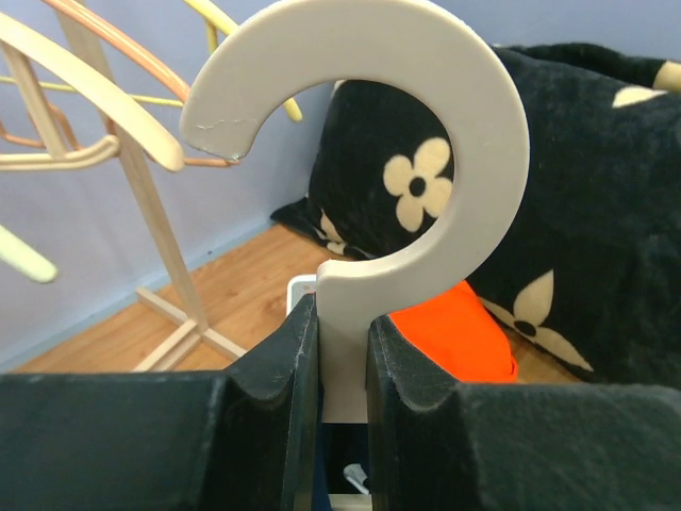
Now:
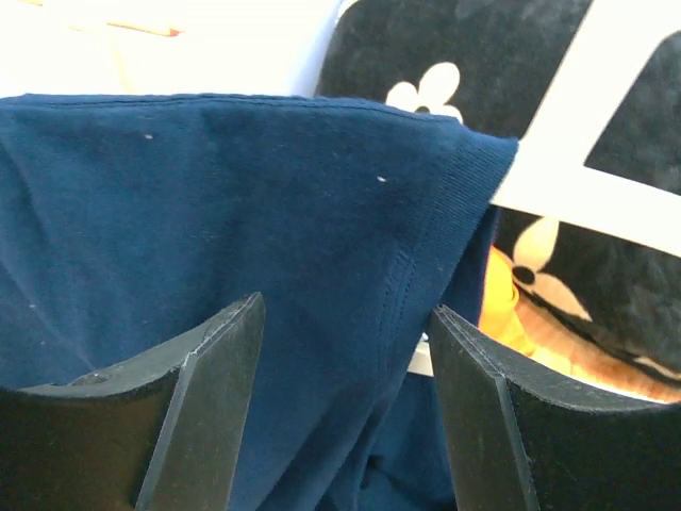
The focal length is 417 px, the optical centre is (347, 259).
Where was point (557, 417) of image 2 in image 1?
on the gripper
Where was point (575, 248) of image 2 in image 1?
[570, 307]
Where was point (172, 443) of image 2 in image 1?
on the gripper
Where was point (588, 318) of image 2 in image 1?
[590, 369]
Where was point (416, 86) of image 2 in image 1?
[411, 160]
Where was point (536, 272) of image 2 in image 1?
[537, 326]
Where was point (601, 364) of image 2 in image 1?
hidden
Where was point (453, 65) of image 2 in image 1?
[443, 140]
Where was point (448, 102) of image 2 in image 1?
[441, 174]
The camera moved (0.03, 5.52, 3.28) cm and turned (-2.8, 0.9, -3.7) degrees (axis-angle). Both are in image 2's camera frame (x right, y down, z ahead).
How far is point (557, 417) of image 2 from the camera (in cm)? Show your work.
Match in image 1: it moves with the camera, so can't triangulate
Estimated depth ≈ 5.8 cm
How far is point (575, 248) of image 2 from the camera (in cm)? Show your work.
Match in image 1: (570, 307)
Lens distortion: small
Without the rotation = (570, 307) rotated by (2.8, -0.9, 3.7) degrees = (558, 300)
Disparity in y = 300 - 248 = 52 px
Pixels from centre = 300 - 259 = 41 px
Depth = (focal length × move down - pixels from centre × move ahead) / disparity = (417 × 5.52 - 41 × 3.28) / 52 = (2301.84 - 134.48) / 52 = 2167.36 / 52 = 41.7 cm
